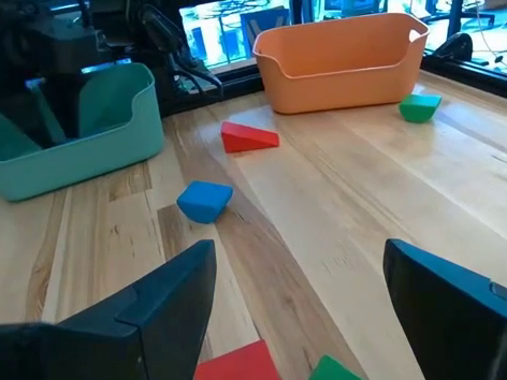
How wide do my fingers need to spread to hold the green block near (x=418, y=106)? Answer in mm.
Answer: Probably around 35 mm.
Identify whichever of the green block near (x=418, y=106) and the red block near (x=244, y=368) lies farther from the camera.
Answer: That would be the green block.
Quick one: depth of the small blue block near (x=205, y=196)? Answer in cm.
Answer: Roughly 28.9 cm from the viewpoint.
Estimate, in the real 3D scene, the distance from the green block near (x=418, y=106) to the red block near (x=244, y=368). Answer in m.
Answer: Roughly 0.317 m in a straight line.
